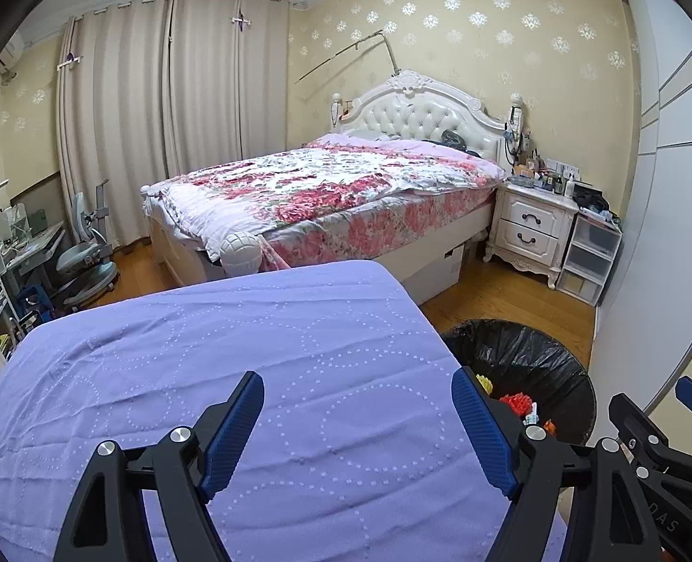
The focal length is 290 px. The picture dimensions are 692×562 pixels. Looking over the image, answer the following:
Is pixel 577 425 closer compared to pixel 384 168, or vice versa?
pixel 577 425

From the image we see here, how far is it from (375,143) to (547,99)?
4.506 ft

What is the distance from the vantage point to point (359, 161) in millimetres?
1573

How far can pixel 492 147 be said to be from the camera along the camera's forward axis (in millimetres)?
1773

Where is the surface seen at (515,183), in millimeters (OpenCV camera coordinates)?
(1069, -644, 1549)

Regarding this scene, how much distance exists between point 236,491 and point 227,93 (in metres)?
3.187

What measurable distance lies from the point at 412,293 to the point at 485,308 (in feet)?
1.405

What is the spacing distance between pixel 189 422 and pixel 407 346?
0.234 meters

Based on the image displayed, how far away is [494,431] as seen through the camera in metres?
0.070

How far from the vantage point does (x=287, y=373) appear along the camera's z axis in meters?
0.272

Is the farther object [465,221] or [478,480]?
[465,221]

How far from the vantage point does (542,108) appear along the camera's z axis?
142.2 centimetres

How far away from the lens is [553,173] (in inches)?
59.21

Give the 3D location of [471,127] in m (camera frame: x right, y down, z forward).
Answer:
(0.927, -1.179, 1.831)

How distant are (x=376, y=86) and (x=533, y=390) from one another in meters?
2.752

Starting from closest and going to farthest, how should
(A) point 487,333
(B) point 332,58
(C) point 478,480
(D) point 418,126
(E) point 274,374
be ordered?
(C) point 478,480 < (E) point 274,374 < (A) point 487,333 < (D) point 418,126 < (B) point 332,58

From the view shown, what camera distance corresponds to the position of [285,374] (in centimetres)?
27.1

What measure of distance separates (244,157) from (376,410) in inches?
123.28

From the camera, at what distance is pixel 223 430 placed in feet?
0.241

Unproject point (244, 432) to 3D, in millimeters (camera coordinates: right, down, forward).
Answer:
(-36, 52, 87)

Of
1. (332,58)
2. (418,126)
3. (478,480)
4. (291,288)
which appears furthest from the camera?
(332,58)

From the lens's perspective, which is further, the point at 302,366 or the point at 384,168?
the point at 384,168

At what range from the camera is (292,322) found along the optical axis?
13.42 inches
